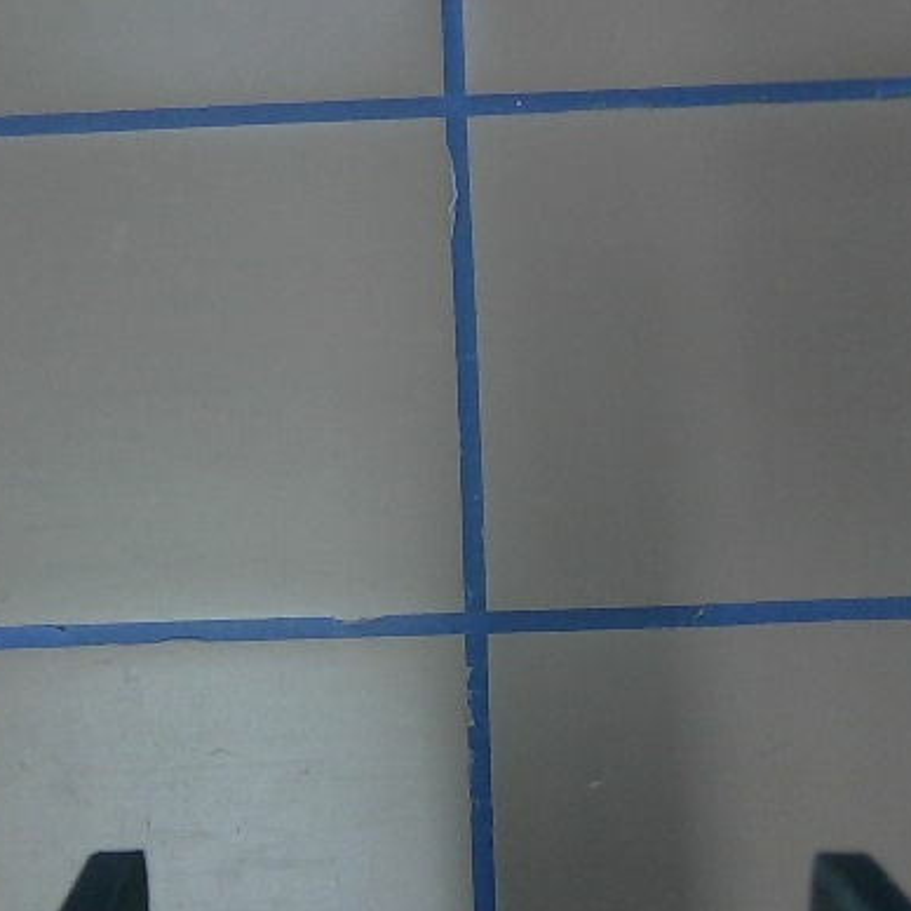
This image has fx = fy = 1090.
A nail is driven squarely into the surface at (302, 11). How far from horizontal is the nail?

90 deg

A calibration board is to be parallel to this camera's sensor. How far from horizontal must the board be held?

5 deg

